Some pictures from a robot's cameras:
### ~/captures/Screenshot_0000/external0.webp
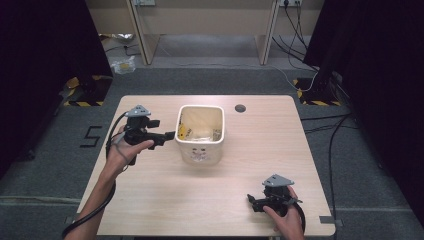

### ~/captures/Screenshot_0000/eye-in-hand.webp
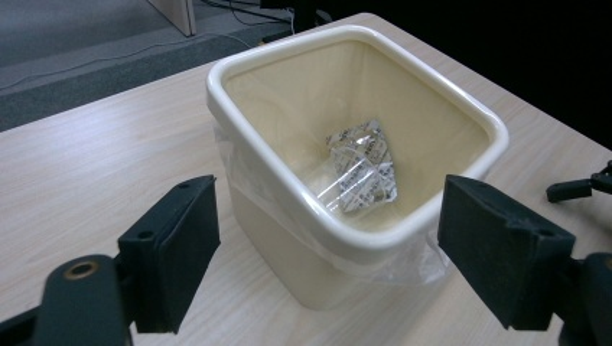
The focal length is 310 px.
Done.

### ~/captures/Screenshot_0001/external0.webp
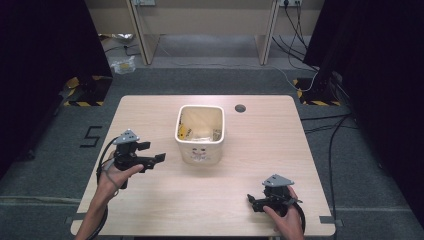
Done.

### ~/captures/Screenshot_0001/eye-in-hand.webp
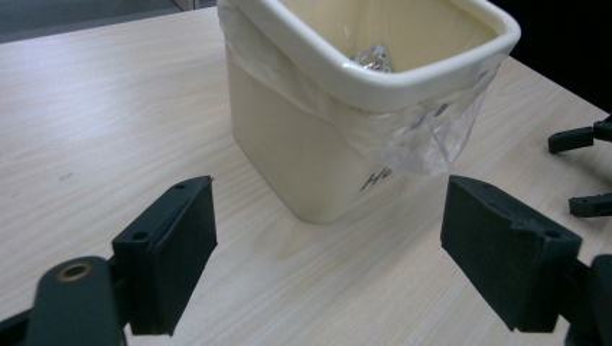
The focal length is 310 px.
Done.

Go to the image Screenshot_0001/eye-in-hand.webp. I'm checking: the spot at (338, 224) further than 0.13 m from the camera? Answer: yep
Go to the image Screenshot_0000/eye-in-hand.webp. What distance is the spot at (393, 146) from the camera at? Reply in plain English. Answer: The spot at (393, 146) is at a depth of 0.293 m.
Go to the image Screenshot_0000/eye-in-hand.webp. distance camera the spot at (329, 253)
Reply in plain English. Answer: The camera sees the spot at (329, 253) at a depth of 0.160 m.
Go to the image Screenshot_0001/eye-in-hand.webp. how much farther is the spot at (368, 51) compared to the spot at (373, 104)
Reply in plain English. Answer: With the spot at (373, 104) set to zero depth, the spot at (368, 51) sits at 0.156 m.
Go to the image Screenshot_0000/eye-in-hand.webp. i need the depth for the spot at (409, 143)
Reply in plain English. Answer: The depth at the spot at (409, 143) is 0.277 m.
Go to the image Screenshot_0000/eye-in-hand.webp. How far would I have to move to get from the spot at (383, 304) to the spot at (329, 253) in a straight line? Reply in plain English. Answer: The actual distance between the spot at (383, 304) and the spot at (329, 253) is close to 0.146 m.
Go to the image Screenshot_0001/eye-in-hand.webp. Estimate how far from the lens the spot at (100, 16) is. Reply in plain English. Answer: The estimated depth of the spot at (100, 16) from the camera is 1.523 m.
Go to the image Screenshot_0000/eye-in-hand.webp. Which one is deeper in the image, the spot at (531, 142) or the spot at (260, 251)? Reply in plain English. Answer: Of the spot at (260, 251) and the spot at (531, 142), the more distant from the viewpoint is the spot at (531, 142).
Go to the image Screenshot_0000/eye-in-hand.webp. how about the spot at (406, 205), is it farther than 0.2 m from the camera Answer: yep
